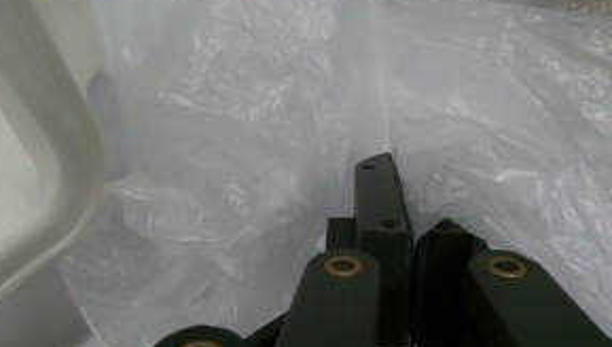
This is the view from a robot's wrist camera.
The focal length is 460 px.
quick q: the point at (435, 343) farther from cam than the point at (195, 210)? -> no
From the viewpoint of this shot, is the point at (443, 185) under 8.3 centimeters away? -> no
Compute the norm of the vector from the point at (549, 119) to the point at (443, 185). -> The estimated distance from the point at (443, 185) to the point at (549, 119) is 4.2 centimeters.
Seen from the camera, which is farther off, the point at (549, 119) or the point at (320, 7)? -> Checking the point at (549, 119) against the point at (320, 7), the farther from the camera turns out to be the point at (320, 7).
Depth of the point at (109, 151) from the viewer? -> The camera depth at the point at (109, 151) is 10.8 centimeters.
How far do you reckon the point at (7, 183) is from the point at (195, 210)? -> The vector from the point at (7, 183) to the point at (195, 210) has a length of 4.3 centimeters.
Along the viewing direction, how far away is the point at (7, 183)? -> The camera sees the point at (7, 183) at a depth of 10.7 centimeters.
